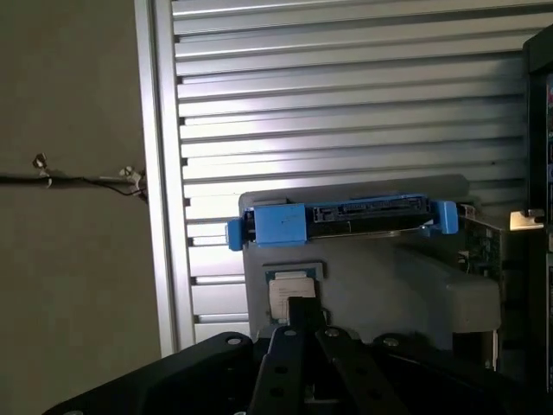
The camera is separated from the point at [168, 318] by 33 centimeters.
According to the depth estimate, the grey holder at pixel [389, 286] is 31 centimeters from the camera.
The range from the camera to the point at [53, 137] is 110 centimeters.
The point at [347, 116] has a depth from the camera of 32 centimeters.
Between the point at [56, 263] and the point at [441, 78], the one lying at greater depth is the point at [56, 263].
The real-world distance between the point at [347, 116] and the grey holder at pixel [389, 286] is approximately 16 centimeters.
